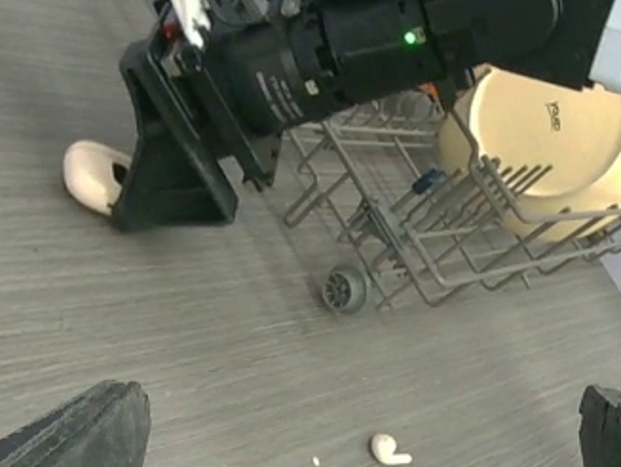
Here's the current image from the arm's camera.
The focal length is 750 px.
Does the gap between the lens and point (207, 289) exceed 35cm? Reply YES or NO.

YES

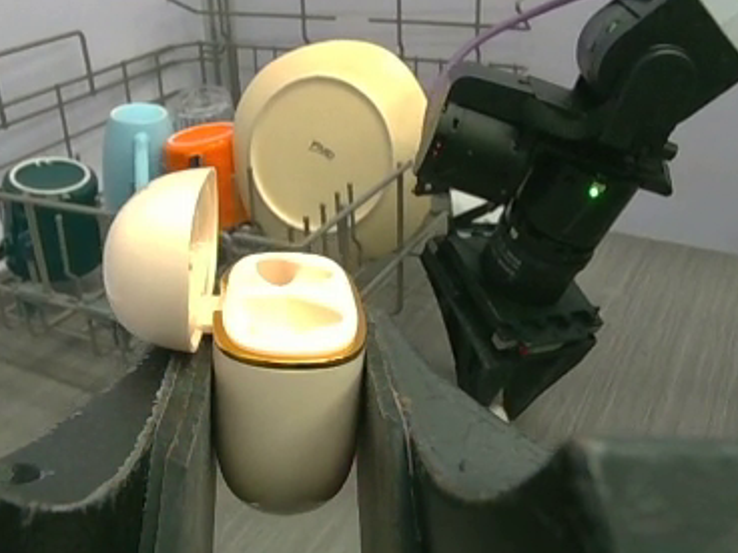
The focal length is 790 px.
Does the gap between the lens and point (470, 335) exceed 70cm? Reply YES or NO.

NO

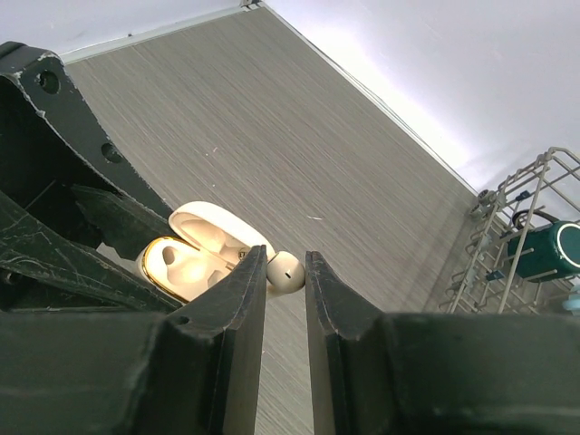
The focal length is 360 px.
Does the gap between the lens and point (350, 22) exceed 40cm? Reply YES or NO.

YES

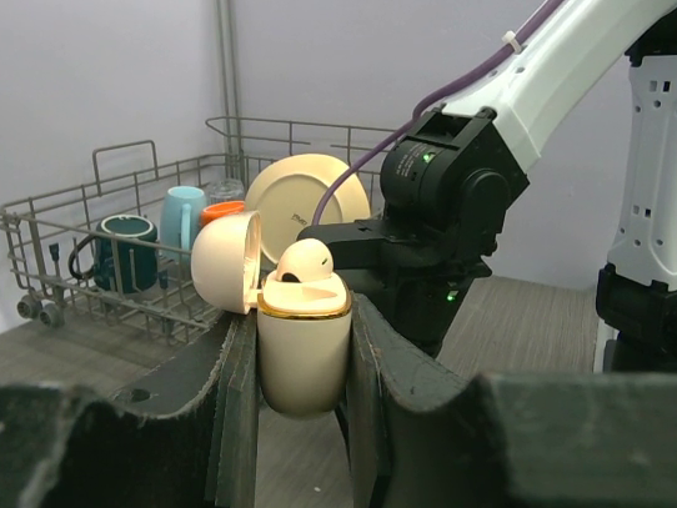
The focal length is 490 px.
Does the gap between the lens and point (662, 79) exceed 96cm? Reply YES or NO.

NO

